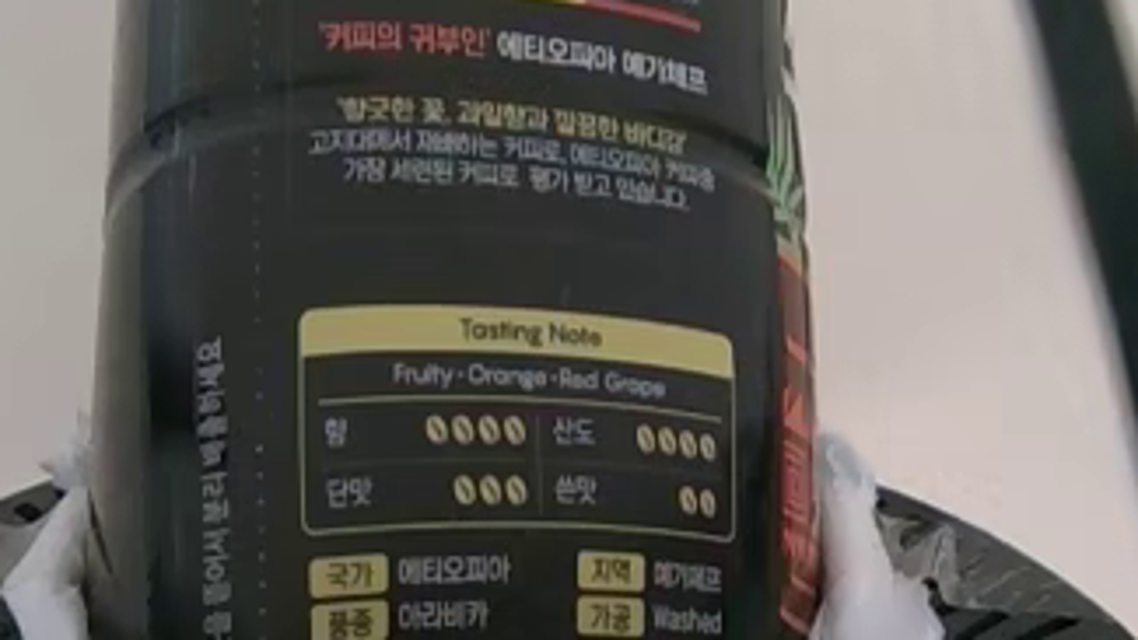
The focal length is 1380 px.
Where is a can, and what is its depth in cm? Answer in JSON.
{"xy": [456, 547], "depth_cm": 9.4}
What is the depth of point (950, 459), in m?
0.262
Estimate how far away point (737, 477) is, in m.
0.101
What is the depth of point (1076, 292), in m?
0.271
